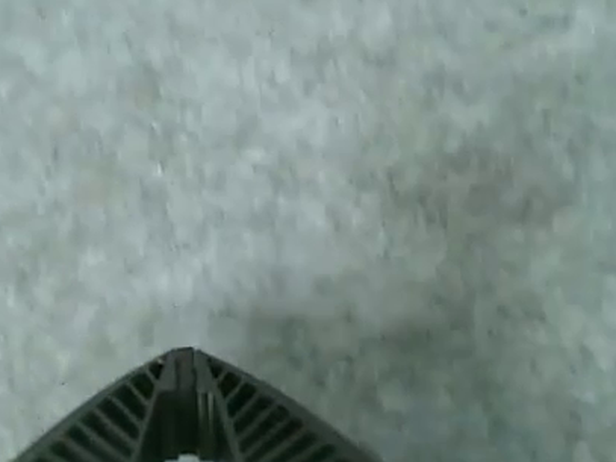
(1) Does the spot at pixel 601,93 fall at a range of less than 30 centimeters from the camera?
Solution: yes
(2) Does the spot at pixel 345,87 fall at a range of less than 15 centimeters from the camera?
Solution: no
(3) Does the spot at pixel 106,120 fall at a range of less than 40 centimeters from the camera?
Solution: yes
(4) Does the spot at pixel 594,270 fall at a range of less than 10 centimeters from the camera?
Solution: no
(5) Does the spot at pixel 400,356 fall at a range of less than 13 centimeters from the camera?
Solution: no
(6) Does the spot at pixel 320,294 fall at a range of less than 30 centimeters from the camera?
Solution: yes
